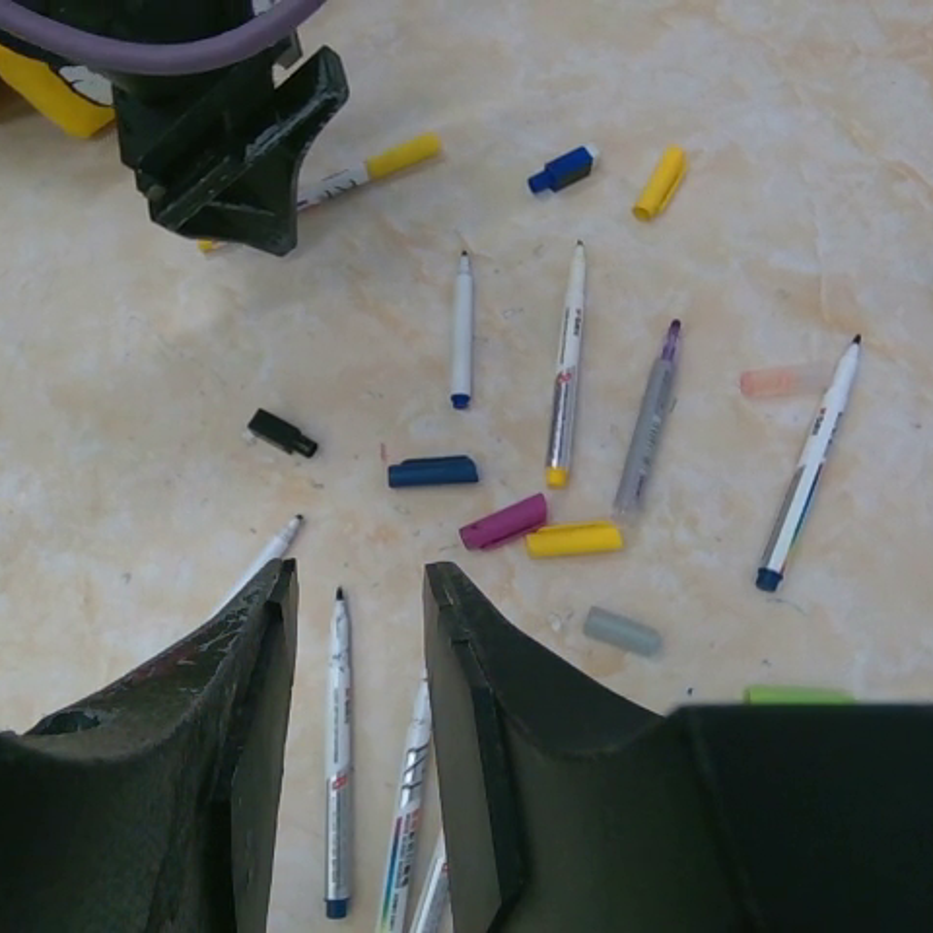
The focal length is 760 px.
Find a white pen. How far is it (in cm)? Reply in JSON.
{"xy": [574, 300], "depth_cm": 37.7}
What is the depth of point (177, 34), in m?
0.264
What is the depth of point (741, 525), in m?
0.344
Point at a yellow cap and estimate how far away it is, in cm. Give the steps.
Position in the image: (665, 179)
Edges: (642, 220), (681, 151)
Size in pixels = sqrt((681 - 642)^2 + (220 - 151)^2) = 79 px
Real size ≈ 4.3 cm
Distance from the camera = focal length * real size / size in pixels = 760 * 4.3 / 79 = 41.4 cm
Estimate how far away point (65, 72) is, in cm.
39.1
